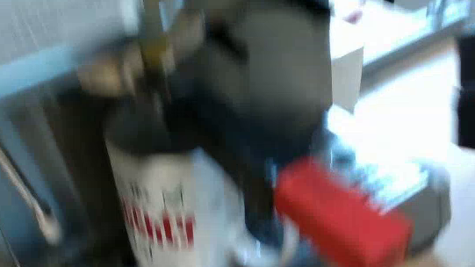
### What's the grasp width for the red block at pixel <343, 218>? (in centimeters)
2.5cm

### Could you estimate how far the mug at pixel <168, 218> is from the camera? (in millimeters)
303mm

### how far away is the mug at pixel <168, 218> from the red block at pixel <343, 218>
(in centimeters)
14.4cm

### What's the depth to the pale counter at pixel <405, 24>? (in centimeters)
67.6cm

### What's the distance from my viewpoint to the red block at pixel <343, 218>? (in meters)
0.175m

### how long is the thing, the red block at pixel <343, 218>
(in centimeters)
4.8cm

